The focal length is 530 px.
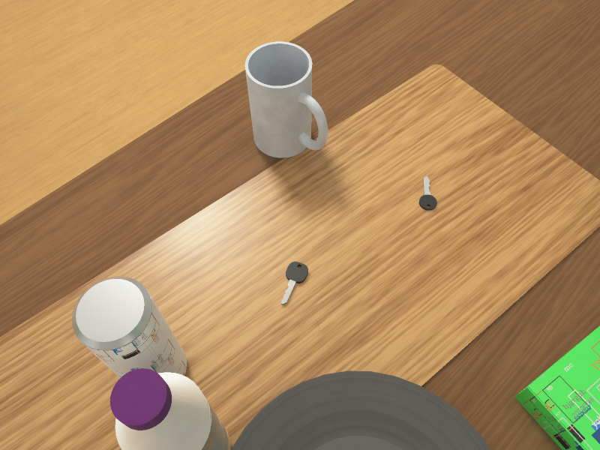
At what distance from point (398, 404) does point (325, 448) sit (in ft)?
0.227

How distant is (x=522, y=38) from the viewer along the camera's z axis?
696mm

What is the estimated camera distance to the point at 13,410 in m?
0.452

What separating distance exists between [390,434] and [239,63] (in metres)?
1.637

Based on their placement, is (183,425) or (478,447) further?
(478,447)

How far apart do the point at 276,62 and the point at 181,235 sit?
0.204 m

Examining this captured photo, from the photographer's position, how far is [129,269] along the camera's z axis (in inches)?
20.52

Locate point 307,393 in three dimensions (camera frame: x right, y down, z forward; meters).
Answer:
(0.006, 0.139, 0.440)

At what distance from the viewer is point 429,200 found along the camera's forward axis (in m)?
0.557

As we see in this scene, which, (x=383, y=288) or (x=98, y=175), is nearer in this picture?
(x=383, y=288)

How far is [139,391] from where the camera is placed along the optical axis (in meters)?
0.286

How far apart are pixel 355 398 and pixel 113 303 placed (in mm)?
211

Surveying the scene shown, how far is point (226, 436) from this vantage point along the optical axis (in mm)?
419

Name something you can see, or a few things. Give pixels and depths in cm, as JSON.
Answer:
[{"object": "can", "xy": [126, 328], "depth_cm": 34.9}, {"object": "bottle", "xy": [164, 414], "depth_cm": 28.9}, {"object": "key", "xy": [294, 277], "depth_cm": 51.1}]

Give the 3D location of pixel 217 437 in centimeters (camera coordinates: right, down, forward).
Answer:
(-5.7, 14.8, 37.2)

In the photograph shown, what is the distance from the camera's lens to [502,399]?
456mm

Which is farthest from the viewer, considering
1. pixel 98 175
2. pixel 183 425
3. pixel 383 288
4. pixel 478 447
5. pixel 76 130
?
pixel 76 130

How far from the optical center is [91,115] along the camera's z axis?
5.730ft
